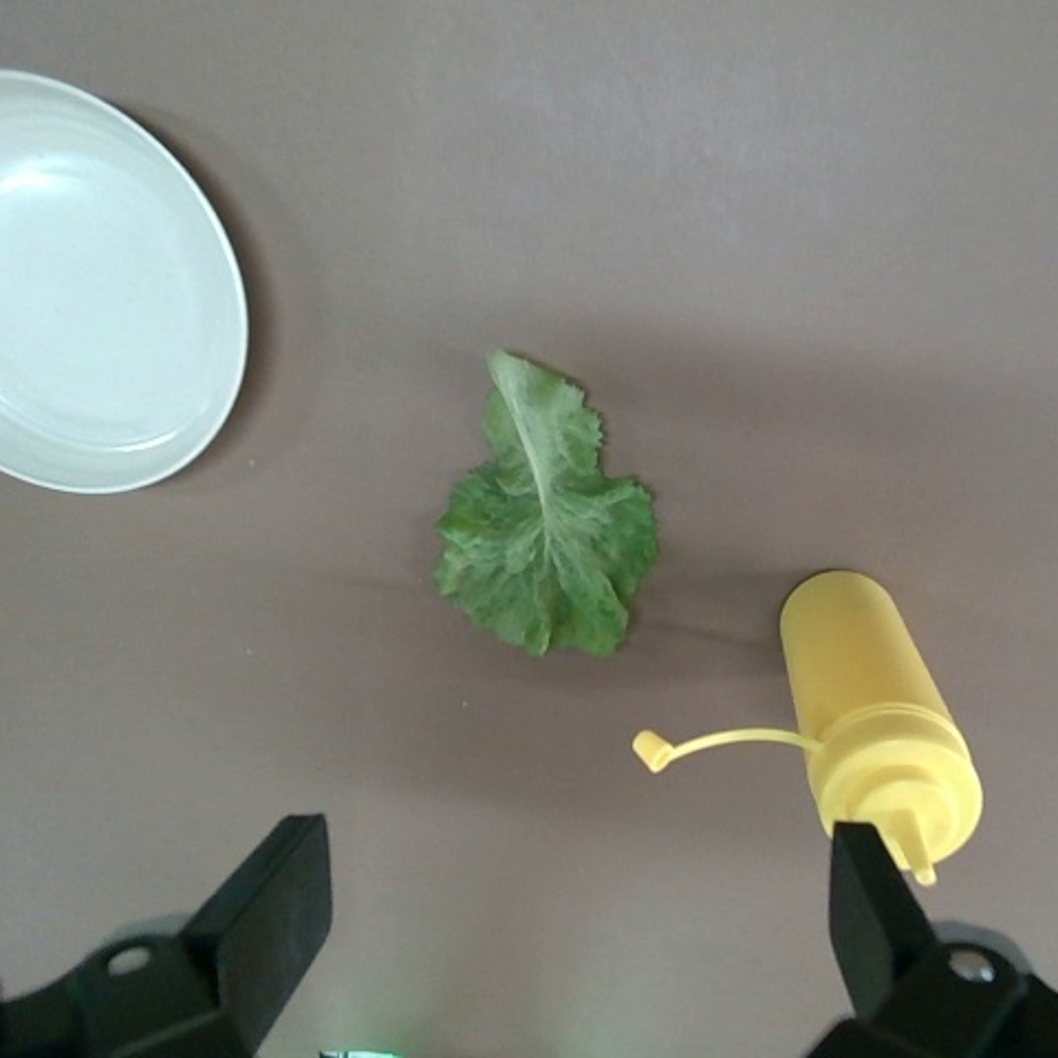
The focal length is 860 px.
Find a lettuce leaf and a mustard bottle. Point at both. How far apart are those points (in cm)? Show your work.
Lettuce leaf: at (545, 532), depth: about 45.0 cm
Mustard bottle: at (876, 710), depth: about 32.4 cm
Gap across the image: about 15.6 cm
Depth gap = 45.0 - 32.4 = 12.6 cm
Straight-line distance = sqrt(gap across the image^2 + depth gap^2) = sqrt(15.6^2 + 12.6^2) = 20.1 cm
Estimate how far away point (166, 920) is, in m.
0.580
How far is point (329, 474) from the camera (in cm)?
46.5
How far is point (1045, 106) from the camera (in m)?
0.383
